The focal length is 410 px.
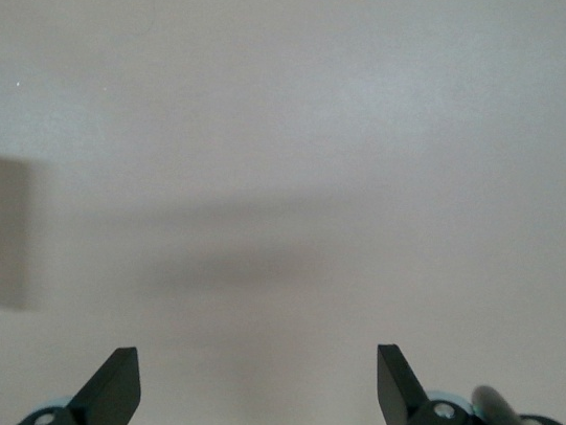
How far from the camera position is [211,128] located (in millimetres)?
591

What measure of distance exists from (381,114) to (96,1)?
44.2cm

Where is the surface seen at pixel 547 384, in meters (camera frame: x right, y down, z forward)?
(0.394, 0.256, 0.599)

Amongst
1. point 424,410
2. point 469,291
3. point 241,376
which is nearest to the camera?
point 424,410

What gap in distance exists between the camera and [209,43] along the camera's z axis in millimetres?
571

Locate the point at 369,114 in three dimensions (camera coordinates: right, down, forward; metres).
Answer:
(0.121, -0.137, 0.563)

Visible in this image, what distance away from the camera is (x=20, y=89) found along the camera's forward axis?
24.15 inches

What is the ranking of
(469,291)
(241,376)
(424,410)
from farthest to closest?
(241,376) → (469,291) → (424,410)

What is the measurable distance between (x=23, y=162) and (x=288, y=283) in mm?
456

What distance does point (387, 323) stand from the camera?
611 mm

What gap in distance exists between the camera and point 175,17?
1.869 feet

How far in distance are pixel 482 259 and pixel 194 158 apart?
0.445 metres

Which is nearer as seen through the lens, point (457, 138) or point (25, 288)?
point (457, 138)

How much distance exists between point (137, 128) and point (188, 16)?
17.8cm

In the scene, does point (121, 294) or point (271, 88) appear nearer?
point (271, 88)

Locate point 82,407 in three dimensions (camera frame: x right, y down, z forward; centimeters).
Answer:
(-5.8, 5.6, 11.7)

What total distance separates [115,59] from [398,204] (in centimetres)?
46.4

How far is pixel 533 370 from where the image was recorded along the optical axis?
1.961 feet

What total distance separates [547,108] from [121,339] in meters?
0.723

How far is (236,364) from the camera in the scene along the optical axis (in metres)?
0.650

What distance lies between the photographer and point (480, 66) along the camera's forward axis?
536 mm

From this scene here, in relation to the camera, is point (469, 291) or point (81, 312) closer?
point (469, 291)

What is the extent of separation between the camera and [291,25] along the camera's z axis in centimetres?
55.4
